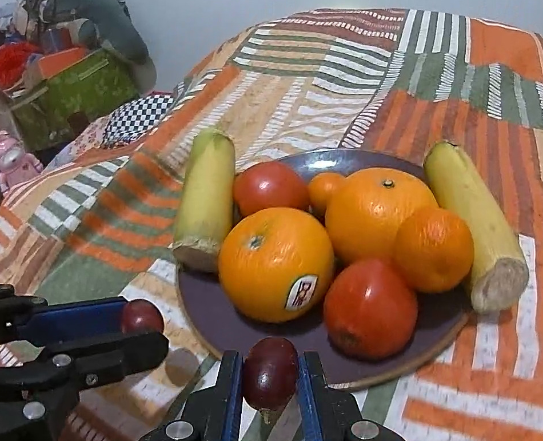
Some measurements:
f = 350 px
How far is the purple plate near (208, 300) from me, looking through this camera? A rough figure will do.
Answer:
Maybe 21 cm.
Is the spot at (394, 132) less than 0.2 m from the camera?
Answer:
Nope.
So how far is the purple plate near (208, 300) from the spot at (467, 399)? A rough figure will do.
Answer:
Best guess: 15 cm.
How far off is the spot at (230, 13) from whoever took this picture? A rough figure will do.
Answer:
Its depth is about 122 cm.
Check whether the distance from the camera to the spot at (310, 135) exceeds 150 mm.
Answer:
Yep.
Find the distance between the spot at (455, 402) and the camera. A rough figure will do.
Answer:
13 cm, roughly.
